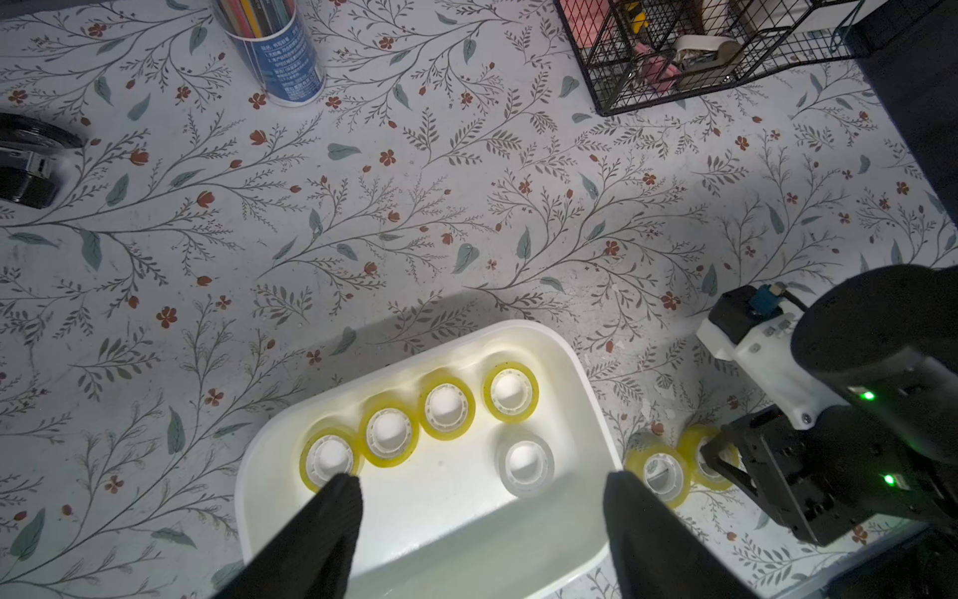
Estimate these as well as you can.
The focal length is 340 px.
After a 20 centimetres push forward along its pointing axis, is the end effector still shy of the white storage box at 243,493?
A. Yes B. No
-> B. No
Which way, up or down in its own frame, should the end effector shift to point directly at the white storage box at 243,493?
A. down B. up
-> A. down
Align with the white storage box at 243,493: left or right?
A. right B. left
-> B. left
